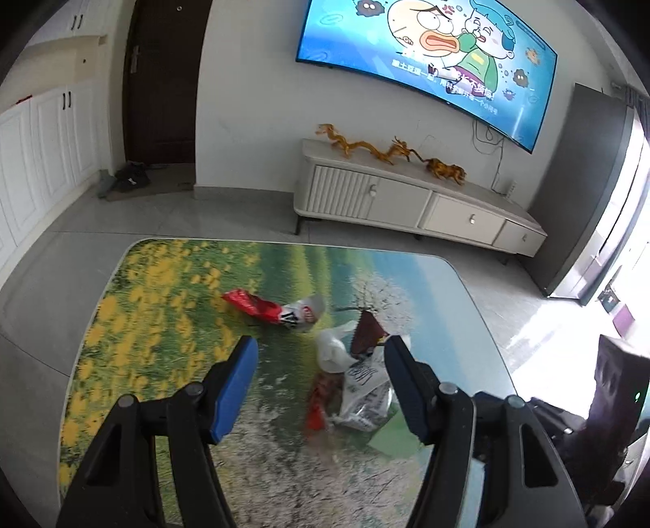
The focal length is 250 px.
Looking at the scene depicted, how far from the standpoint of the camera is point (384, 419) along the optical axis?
0.198 m

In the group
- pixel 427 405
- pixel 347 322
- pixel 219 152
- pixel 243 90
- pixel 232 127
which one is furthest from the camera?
pixel 219 152

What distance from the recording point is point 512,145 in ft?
3.696

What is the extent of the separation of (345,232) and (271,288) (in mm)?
1036

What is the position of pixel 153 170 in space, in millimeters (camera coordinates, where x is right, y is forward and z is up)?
(-1345, 1535, 825)

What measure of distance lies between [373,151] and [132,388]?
1.257 m

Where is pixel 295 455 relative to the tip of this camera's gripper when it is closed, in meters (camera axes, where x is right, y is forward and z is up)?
(-0.023, 0.048, -0.127)

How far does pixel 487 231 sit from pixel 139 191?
2251mm

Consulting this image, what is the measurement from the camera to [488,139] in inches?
44.36

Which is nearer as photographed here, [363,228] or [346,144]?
[346,144]

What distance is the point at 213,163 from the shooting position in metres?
1.190

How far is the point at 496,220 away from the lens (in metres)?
1.204

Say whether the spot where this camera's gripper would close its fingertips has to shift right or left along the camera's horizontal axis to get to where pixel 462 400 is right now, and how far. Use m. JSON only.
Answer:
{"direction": "right", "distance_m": 0.047}

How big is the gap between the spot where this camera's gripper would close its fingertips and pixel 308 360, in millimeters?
138

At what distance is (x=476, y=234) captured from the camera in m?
1.279

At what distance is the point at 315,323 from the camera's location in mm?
268

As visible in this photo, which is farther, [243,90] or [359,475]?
[243,90]

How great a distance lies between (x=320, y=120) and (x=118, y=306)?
1.166m

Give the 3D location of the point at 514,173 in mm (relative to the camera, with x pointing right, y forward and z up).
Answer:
(1367, 1272, 710)

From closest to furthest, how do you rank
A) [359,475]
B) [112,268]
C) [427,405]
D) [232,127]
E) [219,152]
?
[427,405] → [359,475] → [112,268] → [232,127] → [219,152]

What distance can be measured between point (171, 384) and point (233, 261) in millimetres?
192

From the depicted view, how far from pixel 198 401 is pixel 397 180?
1.136 meters

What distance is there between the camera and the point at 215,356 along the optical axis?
0.769 feet

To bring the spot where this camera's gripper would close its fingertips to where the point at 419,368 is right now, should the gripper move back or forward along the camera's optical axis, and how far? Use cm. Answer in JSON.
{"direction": "back", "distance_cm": 4.3}

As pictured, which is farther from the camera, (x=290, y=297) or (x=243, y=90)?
(x=243, y=90)

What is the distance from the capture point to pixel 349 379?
20.0 centimetres

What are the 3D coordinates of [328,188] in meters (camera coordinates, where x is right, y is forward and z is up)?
(0.027, 1.044, 0.371)
